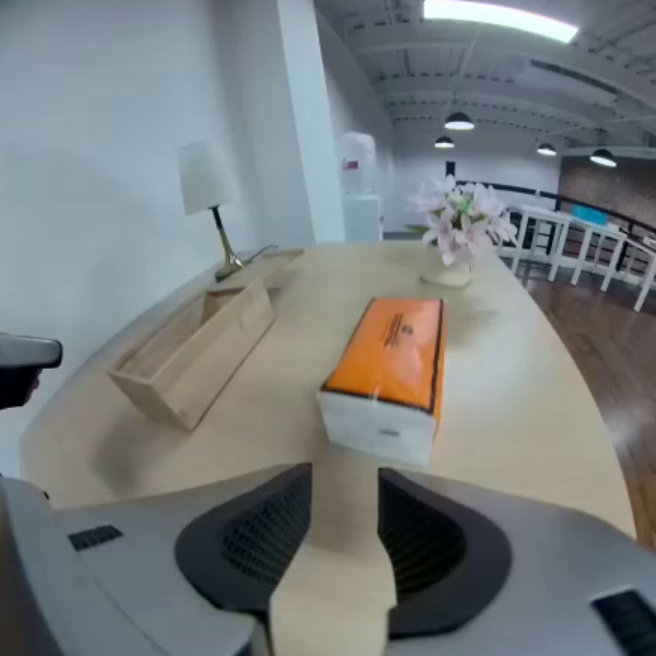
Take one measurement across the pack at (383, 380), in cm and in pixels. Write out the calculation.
Actual span ≈ 8.2 cm
Opposite edges: (328, 377), (440, 384)
Span in pixels = sqrt((440 - 328)^2 + (384 - 377)^2) = 112 px
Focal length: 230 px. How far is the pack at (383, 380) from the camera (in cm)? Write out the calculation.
Depth = focal length * actual span / span in pixels = 230 * 8.2 / 112 = 16.8 cm
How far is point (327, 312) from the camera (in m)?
0.388
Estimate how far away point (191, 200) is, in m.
0.437
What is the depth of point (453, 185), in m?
0.333
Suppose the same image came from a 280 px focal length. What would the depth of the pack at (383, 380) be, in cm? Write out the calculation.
Depth = focal length * actual span / span in pixels = 280 * 8.2 / 112 = 20.5 cm
